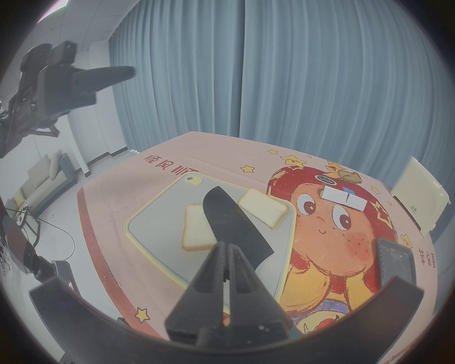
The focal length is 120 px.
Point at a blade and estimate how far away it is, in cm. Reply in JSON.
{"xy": [233, 228], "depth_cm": 17.3}
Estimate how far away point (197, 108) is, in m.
1.054
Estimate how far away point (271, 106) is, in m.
0.759
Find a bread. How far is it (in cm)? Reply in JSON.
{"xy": [263, 206], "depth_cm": 20.5}
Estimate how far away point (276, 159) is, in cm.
37.0
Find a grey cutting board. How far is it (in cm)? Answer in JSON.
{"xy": [155, 228], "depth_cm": 17.7}
